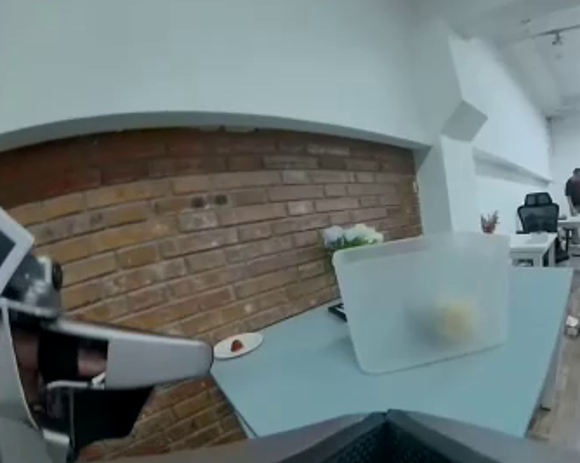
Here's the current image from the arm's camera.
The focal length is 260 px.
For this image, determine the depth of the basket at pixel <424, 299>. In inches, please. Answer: About 16 inches from the camera.
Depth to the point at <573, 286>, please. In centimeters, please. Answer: About 166 centimeters.
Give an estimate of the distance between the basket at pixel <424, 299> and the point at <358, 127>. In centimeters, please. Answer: 79 centimeters or so.
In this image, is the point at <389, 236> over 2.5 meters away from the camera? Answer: No.
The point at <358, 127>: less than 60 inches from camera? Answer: Yes.
